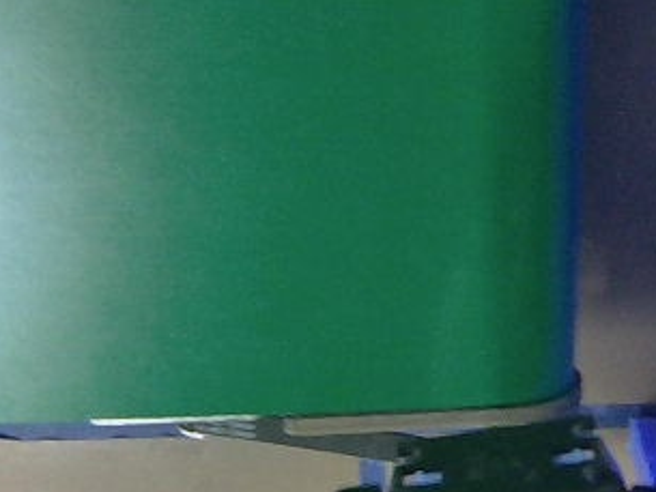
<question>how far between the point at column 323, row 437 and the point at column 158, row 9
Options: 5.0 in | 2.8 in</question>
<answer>5.0 in</answer>
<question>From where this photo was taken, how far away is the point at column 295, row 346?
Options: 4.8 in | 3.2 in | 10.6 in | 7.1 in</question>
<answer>10.6 in</answer>
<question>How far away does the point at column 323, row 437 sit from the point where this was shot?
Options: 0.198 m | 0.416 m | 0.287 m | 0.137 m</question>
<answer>0.287 m</answer>
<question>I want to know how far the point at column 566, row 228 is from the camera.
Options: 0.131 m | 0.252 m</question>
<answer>0.252 m</answer>
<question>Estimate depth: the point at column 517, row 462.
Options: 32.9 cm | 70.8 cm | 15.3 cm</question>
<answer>15.3 cm</answer>
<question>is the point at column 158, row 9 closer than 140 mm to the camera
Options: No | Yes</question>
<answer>No</answer>
